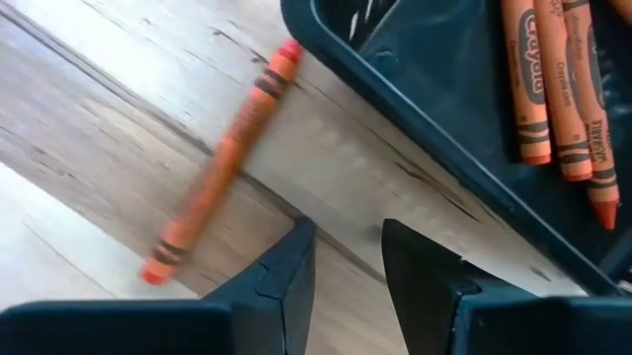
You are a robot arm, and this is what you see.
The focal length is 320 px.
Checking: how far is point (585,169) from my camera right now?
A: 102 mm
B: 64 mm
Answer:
A: 102 mm
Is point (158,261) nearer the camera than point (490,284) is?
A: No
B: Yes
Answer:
A: No
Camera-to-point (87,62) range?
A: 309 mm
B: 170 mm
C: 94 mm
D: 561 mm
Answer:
C: 94 mm
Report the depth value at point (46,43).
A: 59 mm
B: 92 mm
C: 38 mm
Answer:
B: 92 mm
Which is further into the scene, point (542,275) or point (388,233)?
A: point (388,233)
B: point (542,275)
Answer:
B: point (542,275)
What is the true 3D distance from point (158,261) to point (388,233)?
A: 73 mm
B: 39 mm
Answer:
A: 73 mm
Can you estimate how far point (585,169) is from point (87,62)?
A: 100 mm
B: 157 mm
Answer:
B: 157 mm
